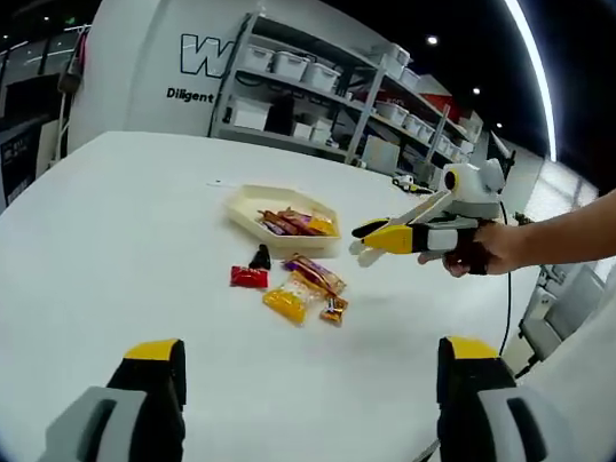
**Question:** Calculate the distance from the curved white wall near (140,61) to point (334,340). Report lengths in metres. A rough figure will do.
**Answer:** 2.70 metres

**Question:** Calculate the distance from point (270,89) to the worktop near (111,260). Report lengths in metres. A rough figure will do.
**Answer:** 2.72 metres

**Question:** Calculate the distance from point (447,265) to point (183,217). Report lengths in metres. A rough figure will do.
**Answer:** 0.40 metres

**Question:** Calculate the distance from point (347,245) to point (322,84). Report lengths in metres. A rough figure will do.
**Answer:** 2.17 metres

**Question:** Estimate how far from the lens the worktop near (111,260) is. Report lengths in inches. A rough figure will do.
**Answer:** 9 inches

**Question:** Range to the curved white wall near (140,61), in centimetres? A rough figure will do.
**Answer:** 146 centimetres

